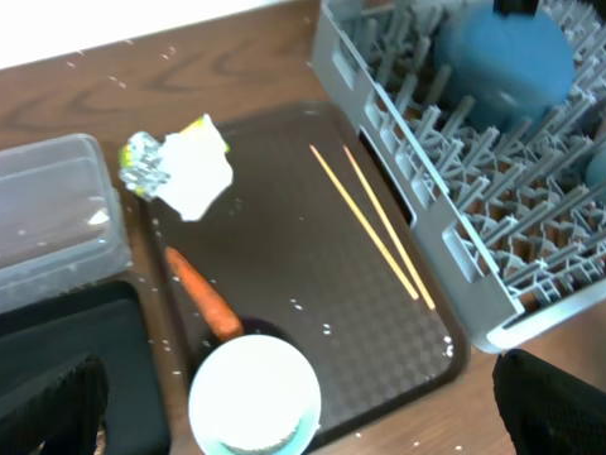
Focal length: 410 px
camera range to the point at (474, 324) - 17.6 inches
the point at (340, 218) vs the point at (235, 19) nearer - the point at (340, 218)
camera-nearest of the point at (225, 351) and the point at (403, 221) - the point at (225, 351)
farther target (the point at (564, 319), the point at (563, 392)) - the point at (564, 319)
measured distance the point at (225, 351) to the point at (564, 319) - 14.9 inches
